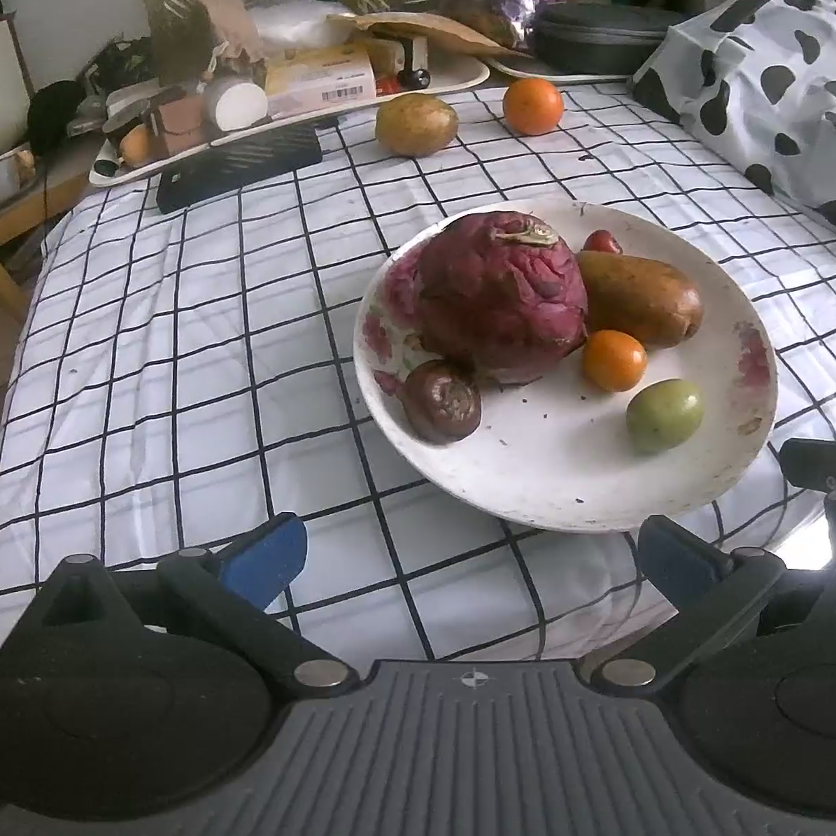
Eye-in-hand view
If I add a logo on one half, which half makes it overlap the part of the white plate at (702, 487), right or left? Right
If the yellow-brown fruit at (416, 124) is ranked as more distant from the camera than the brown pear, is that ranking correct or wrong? Correct
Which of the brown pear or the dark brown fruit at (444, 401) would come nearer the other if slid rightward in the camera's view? The dark brown fruit
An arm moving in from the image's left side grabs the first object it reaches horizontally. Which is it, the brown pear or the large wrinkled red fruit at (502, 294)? The large wrinkled red fruit
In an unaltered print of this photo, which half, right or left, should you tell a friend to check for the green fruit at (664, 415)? Right
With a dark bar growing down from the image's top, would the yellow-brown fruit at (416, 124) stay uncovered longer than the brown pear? No
